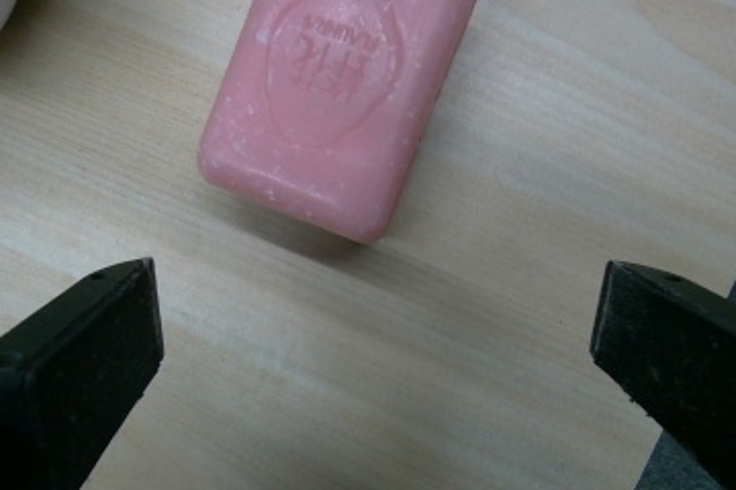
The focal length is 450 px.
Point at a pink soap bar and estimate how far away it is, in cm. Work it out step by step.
Location: (340, 107)
Edge pixels: (235, 50), (423, 125)
Size in pixels = √((423 - 235)² + (125 - 50)²) = 202 px
True size ≈ 5.1 cm
Depth = focal length × true size / size in pixels = 450 × 5.1 / 202 = 11.4 cm
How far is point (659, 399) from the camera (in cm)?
7.5
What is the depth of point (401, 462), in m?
0.139
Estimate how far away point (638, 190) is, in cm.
13.0
